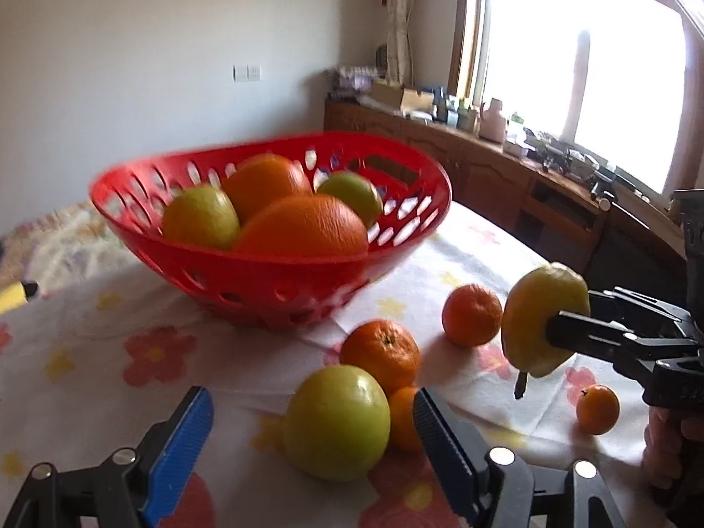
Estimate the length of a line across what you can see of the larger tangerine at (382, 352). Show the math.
Actual size ≈ 4.2 cm
Edge pixels: (352, 331), (416, 377)
Apparent size = √((416 - 352)² + (377 - 331)²) = 79 px
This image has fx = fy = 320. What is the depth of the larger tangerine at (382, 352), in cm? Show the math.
Distance from the camera = focal length · actual size / apparent size = 320 · 4.2 / 79 = 17.0 cm
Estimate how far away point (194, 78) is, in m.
1.400
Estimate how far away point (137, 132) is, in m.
1.441
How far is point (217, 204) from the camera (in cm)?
19.9
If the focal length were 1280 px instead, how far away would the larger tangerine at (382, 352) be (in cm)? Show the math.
Distance from the camera = focal length · actual size / apparent size = 1280 · 4.2 / 79 = 68.1 cm
